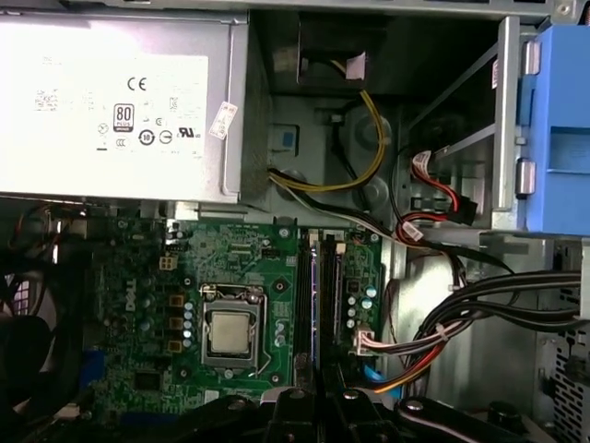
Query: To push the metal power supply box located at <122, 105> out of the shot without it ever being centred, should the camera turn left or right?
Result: Right
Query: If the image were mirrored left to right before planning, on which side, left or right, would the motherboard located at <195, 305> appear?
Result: Right
